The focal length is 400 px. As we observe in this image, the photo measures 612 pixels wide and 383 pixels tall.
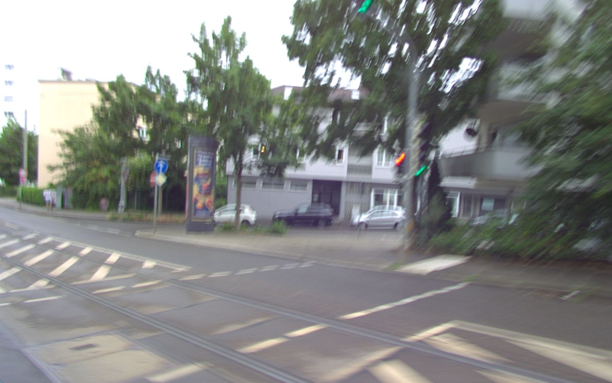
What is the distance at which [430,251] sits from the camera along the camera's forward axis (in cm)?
1390

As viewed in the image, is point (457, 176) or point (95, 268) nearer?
point (95, 268)

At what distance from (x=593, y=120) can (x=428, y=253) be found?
5.85 m

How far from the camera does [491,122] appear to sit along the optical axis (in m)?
17.7

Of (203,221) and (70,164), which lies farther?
(70,164)

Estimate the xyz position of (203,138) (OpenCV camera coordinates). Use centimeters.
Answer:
(-511, -255, 2017)

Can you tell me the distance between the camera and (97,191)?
112ft

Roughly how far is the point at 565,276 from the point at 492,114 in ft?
29.6

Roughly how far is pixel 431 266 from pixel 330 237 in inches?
487

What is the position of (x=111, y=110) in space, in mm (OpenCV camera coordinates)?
(-12338, -4990, 25951)

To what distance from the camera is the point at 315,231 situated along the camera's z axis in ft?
89.3

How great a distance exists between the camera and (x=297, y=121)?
16.6 meters

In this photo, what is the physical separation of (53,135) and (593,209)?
41.1 metres

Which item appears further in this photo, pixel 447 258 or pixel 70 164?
pixel 70 164

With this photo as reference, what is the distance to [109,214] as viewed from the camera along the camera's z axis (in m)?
33.9

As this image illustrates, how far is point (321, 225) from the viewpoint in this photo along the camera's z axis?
29395 millimetres

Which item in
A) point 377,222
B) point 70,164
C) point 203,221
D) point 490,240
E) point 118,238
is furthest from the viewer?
point 70,164

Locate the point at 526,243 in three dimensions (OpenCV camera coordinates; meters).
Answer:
(5.80, 1.34, 10.22)

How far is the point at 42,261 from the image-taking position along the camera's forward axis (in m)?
11.2

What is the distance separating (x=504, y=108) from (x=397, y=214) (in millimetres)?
14660

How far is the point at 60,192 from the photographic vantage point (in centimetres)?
3771

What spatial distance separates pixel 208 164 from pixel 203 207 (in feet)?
6.89

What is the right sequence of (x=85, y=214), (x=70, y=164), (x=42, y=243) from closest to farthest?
(x=42, y=243), (x=85, y=214), (x=70, y=164)
